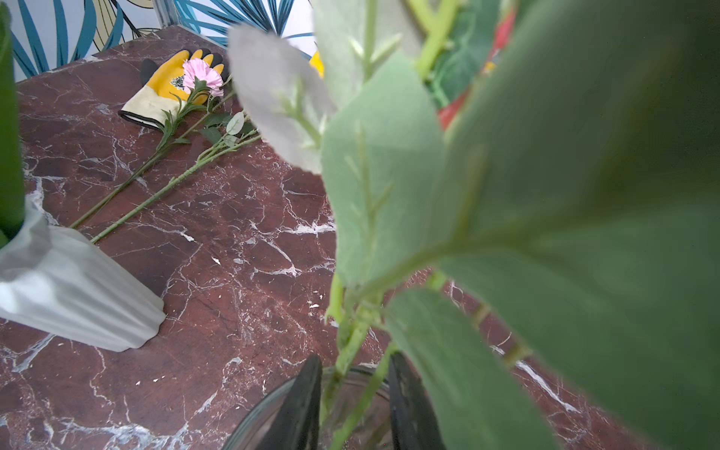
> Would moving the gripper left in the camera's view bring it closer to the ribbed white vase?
Yes
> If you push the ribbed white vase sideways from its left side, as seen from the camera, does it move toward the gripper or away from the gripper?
Toward the gripper
